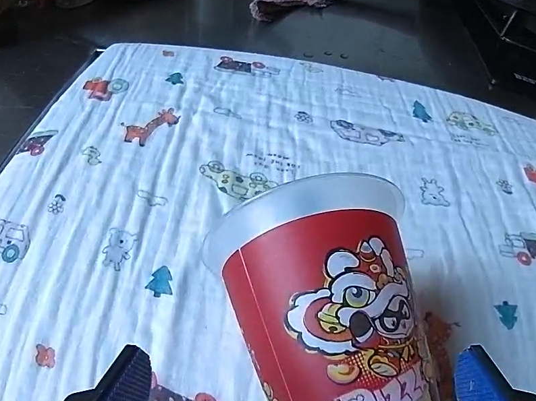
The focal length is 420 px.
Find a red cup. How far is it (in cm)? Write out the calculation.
Location: (309, 259)
Edge pixels: (260, 379), (416, 311)
Span in the image = √((416 − 260)² + (379 − 311)²) = 170 px
True span ≈ 6.1 cm
Depth = focal length × true span / span in the image = 420 × 6.1 / 170 = 15.1 cm
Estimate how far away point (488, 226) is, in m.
0.26
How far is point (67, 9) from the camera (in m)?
0.42
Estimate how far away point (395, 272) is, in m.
0.15
